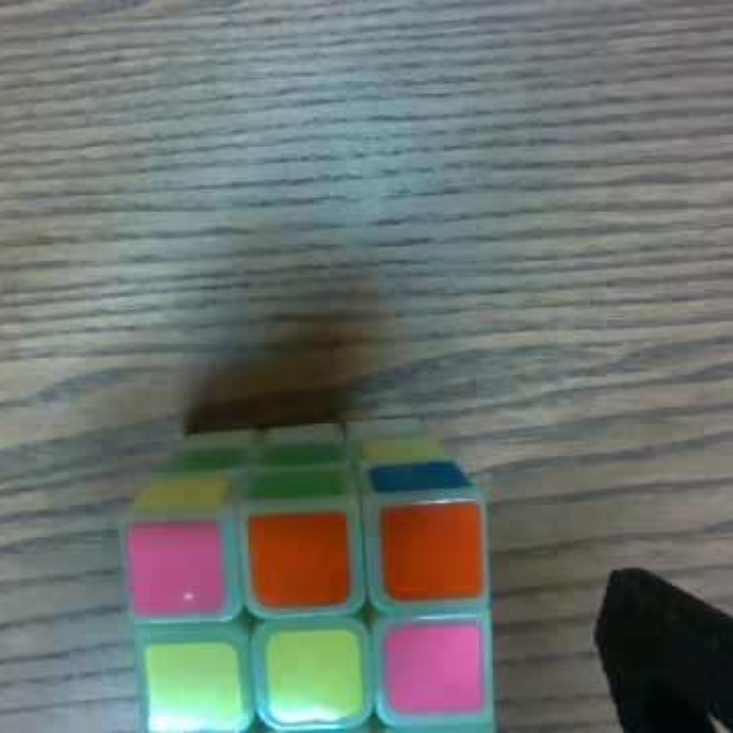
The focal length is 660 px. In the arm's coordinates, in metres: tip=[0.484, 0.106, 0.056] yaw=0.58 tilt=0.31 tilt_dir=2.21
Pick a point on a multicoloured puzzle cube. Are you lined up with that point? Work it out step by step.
Multicoloured puzzle cube: pixel (306, 538)
Spot straight below the gripper: (274, 590)
Gap right in the picture ≈ 0.005 m
Gap up in the picture ≈ 0.009 m
Picture right, in the arm's axes = (cos(yaw), sin(yaw)) = (cos(0.58), sin(0.58)) = (0.836, 0.548)
Picture up, in the arm's axes = (-sin(yaw), cos(yaw)) = (-0.548, 0.836)
Move = gap right · picture right + gap up · picture up = 0.005 · (0.836, 0.548) + 0.009 · (-0.548, 0.836) = (-0.001, 0.010) m
Goal = tip + move = (0.484, 0.106) + (-0.001, 0.010) = (0.483, 0.116) m
Length of the move = √((-0.001)² + 0.010²) = 0.010 m
Lined up (within 0.02 m)? 0.010 < 0.02, so yes
